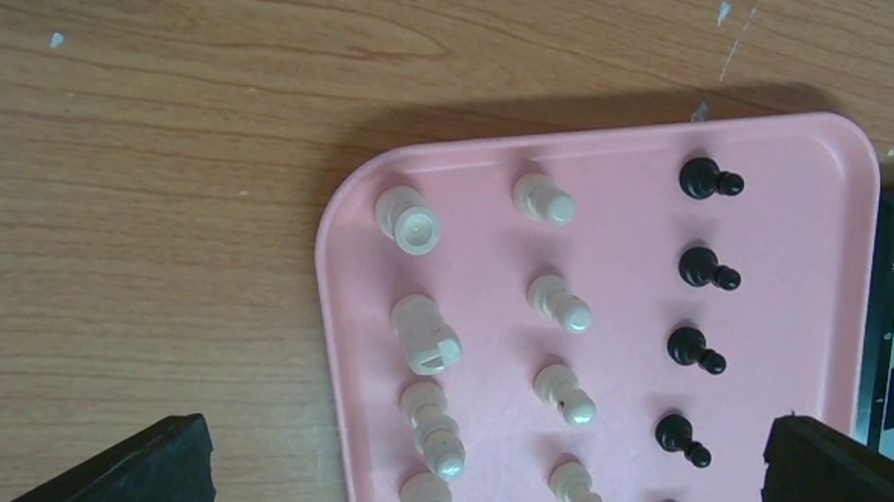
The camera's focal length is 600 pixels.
From the fingertips, how far forward (along the gripper axis) is the black pawn at (698, 264)? A rough figure will do.
5 inches
How deep is the pink tray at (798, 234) relative to the fingertips, in the gripper's pointing direction?
(A) 6 inches
(B) 22 inches
(C) 12 inches
A
Should the hand be moved left or right to match up with the black pawn at (698, 264)?
(A) right
(B) left
A
which way to nudge the arm for the pink tray, left or right
(A) left
(B) right
B
